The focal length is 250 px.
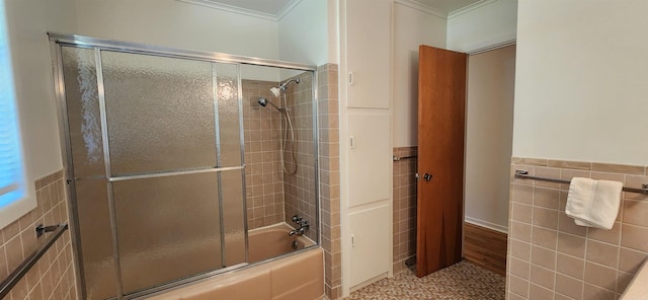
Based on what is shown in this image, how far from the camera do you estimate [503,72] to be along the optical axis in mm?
3189

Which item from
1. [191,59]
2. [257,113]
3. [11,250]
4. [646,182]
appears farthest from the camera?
[257,113]

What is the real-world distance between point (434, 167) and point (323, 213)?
1.12 metres

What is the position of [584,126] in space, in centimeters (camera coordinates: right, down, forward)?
(132, -12, 127)

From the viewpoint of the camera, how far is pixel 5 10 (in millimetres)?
896

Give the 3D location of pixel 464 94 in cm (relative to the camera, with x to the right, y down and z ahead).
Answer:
(139, -55, 249)

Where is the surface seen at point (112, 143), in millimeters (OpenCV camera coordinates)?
(-1271, -40, 1513)

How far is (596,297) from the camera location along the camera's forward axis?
1.28m

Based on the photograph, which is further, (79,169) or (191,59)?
(191,59)

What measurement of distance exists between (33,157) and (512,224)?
2473 mm

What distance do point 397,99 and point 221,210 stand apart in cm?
179

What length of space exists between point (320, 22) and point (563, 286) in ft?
7.51

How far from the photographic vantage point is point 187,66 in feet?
5.61

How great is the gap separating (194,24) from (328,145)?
1662 millimetres

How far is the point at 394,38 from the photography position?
229 centimetres

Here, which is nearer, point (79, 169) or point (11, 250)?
point (11, 250)

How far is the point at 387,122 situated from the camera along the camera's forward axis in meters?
2.23

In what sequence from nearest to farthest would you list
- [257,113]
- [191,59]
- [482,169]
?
[191,59] → [257,113] → [482,169]

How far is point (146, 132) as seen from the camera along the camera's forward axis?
64.0 inches

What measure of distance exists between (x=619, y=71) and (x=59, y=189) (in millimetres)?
2787

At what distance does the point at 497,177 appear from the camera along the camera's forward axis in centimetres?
333

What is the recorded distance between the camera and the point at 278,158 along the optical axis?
2684mm

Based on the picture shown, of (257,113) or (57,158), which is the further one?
(257,113)
